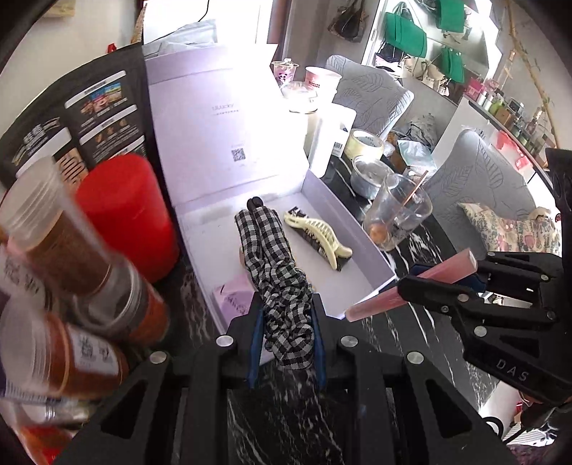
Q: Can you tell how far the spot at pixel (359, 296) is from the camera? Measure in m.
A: 0.296
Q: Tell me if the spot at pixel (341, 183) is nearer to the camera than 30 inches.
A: Yep
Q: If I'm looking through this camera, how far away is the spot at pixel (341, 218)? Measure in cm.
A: 33.0
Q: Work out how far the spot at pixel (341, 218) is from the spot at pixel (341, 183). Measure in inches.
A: 5.6
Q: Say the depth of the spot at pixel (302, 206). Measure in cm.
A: 38.1
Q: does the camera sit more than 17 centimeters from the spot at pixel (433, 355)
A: Yep
